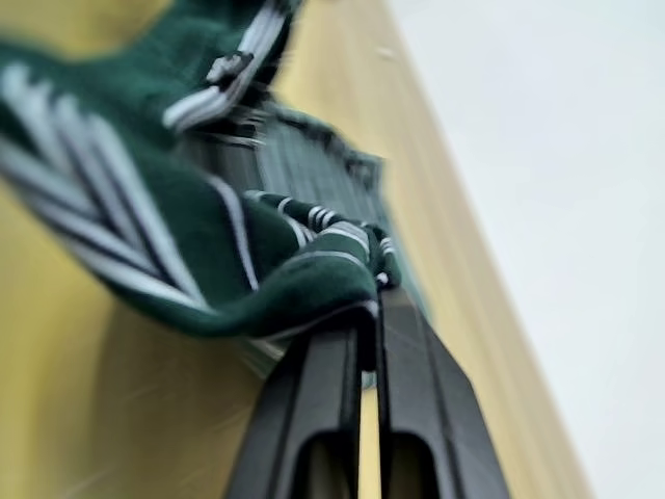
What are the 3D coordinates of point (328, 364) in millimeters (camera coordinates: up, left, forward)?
(-19, 2, 63)

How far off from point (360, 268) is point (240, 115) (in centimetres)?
21.2

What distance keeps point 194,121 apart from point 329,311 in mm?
199

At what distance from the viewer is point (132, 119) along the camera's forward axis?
18.1cm

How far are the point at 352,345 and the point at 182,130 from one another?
0.199 metres

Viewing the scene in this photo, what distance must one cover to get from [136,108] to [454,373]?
218 mm

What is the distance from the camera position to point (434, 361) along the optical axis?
63 mm

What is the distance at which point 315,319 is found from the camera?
68 millimetres

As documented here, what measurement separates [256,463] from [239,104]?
246 mm

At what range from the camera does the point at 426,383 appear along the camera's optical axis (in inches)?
2.38

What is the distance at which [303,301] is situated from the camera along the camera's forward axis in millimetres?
68

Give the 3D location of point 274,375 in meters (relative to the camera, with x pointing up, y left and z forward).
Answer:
(-0.022, 0.013, 0.062)

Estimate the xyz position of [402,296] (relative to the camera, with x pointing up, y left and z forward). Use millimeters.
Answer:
(-7, -16, 77)

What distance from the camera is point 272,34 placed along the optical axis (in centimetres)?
24.4

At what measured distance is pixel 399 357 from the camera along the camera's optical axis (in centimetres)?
6.3

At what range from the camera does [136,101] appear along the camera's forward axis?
186 millimetres

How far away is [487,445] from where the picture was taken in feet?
0.181

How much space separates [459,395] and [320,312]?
0.032 metres
